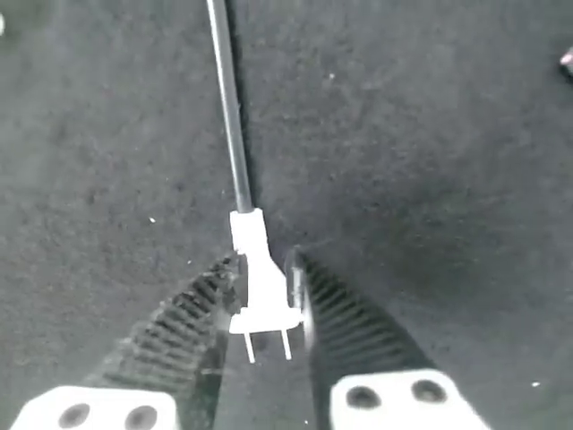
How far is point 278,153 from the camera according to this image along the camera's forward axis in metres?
0.12

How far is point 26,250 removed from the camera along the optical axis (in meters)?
0.14

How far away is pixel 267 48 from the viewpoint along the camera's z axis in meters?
0.11

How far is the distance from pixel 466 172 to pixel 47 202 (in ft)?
0.43

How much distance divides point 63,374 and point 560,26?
0.20 meters

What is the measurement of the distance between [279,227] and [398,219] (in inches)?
1.50

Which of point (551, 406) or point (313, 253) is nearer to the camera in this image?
point (313, 253)

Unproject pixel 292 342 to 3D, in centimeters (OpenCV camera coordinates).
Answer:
(0.4, 4.9, 14.9)

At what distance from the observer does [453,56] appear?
0.11 metres

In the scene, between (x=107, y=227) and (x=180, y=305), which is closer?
(x=180, y=305)

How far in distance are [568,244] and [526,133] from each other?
42 mm

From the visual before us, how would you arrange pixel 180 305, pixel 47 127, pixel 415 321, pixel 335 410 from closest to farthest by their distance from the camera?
pixel 335 410 < pixel 180 305 < pixel 47 127 < pixel 415 321

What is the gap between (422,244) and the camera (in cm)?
13.3

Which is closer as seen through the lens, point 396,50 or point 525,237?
point 396,50

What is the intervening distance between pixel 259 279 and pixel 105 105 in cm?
7.0

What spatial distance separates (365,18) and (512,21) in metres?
0.04

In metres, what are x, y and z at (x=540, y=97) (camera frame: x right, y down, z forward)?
(0.073, -0.031, 0.114)

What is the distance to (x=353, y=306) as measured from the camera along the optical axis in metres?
0.10

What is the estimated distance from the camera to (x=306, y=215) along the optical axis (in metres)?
0.13

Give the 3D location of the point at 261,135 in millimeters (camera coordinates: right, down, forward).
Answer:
(-6, -22, 120)

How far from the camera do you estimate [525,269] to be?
0.14 meters

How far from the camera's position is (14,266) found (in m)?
0.14

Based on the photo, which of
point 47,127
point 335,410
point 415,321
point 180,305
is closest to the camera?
point 335,410
